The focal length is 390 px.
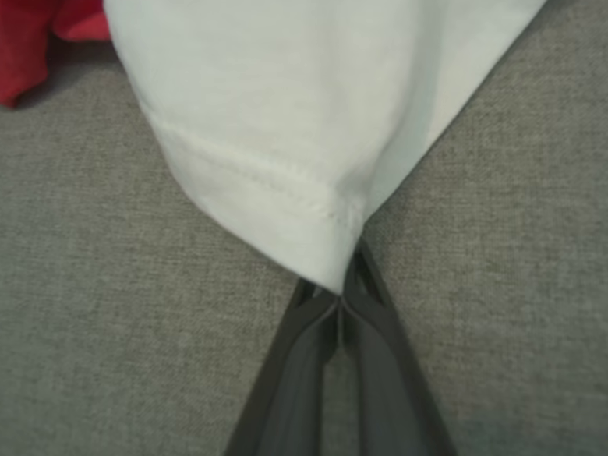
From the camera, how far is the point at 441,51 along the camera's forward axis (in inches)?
3.82

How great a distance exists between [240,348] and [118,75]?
4.37 inches

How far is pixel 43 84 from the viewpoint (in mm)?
156

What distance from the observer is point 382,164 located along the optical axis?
9.3 centimetres

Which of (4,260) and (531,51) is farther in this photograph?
(4,260)

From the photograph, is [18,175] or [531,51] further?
[18,175]

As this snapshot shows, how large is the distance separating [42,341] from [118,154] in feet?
0.205

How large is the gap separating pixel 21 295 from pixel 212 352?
0.243ft

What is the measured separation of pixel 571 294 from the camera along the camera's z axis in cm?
7.7

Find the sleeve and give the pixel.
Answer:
(295, 54)

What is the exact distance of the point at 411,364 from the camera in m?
0.064

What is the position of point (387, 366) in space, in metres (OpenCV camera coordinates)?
(0.014, 0.023, 0.064)

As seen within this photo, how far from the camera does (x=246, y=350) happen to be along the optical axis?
0.096 metres

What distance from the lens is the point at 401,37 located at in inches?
3.67

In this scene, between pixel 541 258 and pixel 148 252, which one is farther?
pixel 148 252

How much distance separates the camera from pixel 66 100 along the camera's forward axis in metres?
0.148

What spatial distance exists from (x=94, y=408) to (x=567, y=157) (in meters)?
0.138

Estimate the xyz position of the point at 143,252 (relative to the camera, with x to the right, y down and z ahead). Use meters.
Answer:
(-0.047, 0.007, 0.115)
